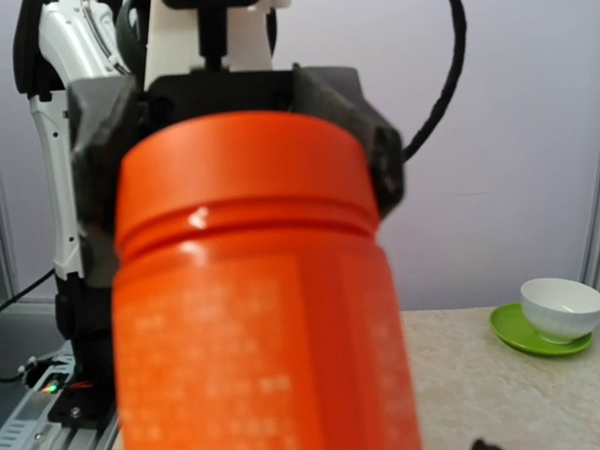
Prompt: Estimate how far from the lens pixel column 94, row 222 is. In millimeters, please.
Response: 80mm

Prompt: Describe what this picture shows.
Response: A robot gripper holds a red-orange container close to the camera, with a white and black robot arm behind it and a white bowl on a green plate on the table to the right.

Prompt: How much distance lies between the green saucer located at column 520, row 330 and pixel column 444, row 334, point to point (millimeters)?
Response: 117mm

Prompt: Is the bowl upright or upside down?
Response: The bowl is upright.

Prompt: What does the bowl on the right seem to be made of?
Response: It seems to be made of glazed ceramic or porcelain.

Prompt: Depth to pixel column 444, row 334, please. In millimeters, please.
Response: 663mm

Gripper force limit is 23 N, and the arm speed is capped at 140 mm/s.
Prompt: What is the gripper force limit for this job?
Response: The gripper force limit is 23 N.

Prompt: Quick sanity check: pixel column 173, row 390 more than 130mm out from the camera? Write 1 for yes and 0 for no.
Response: 0

